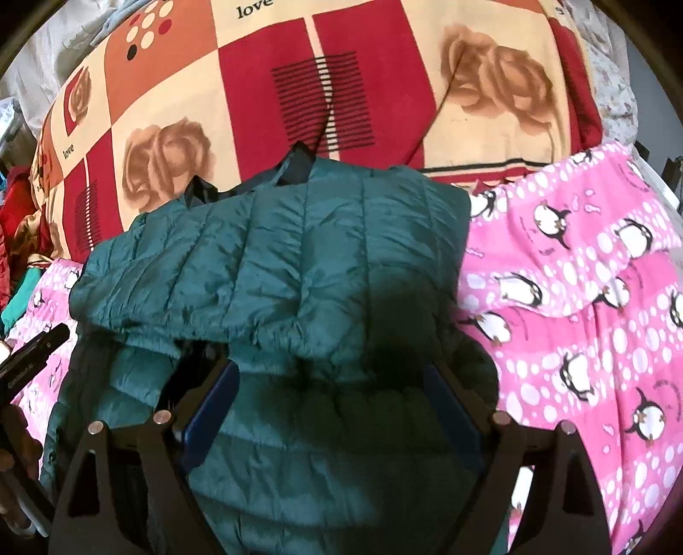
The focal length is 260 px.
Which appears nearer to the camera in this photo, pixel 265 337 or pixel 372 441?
pixel 372 441

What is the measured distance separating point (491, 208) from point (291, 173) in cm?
22.3

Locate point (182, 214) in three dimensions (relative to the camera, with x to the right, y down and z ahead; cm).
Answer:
(-15.8, -8.2, 23.9)

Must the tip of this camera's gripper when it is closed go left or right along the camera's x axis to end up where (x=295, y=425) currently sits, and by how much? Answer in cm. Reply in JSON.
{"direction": "left", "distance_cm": 2.2}

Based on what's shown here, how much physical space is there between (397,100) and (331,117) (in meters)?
0.082

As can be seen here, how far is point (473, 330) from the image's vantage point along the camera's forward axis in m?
0.198

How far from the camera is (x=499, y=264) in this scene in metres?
0.224

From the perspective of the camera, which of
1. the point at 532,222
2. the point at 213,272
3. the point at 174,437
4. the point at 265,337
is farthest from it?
the point at 532,222

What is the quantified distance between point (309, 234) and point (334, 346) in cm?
9.0

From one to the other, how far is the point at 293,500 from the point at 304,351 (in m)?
0.090

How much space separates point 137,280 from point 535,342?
13.81 inches

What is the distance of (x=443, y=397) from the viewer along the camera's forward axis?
0.087 m

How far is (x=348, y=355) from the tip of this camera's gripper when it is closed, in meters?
0.023

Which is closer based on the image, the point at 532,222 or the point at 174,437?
the point at 174,437

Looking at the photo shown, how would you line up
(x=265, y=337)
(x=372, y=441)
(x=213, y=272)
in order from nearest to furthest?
(x=372, y=441) → (x=265, y=337) → (x=213, y=272)

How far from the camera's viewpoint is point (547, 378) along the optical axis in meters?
0.154

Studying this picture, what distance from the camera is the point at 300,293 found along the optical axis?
17.3cm

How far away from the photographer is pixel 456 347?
15.3cm

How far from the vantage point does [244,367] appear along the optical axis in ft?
0.574

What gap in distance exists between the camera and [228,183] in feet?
0.990

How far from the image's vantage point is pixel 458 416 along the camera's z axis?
0.075 meters

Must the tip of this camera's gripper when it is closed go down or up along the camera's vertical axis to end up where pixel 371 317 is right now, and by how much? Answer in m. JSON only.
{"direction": "up", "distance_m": 0.021}

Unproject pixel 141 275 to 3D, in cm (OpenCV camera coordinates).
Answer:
(-16.0, -1.4, 18.0)

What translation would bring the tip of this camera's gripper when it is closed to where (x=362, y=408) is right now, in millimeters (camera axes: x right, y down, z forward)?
(18, 33, 15)

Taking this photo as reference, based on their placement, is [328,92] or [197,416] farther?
[328,92]

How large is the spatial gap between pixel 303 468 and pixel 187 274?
0.504ft

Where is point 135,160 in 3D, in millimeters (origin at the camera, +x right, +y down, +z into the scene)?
(-314, -211, 294)
